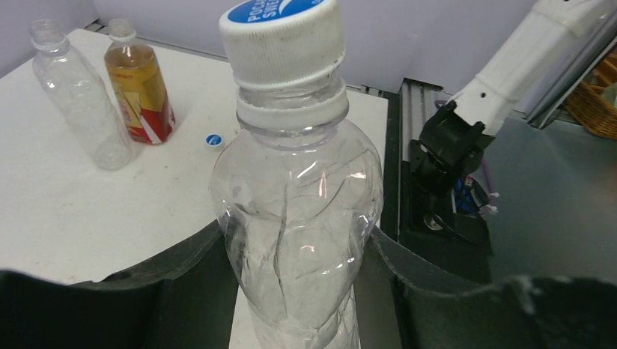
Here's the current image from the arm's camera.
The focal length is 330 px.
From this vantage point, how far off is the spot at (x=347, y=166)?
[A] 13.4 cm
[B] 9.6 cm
B
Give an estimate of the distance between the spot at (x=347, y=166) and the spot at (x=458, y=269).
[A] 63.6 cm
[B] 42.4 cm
B
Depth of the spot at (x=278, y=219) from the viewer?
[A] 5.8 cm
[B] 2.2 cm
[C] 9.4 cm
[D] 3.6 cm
C
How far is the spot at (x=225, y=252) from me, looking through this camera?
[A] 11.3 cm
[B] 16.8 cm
A
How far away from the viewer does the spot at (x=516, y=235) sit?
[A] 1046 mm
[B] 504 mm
B
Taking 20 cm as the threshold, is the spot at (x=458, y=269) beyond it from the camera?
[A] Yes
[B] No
A
